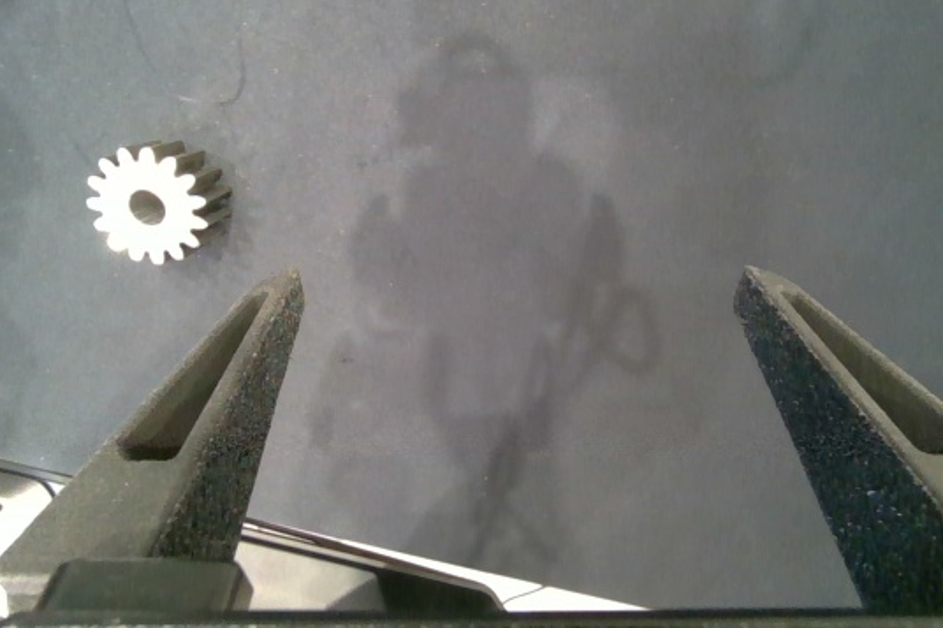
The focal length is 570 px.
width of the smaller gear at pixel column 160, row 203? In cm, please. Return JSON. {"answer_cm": 5.0}
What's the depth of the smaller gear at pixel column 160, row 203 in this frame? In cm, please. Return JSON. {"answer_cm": 25.4}
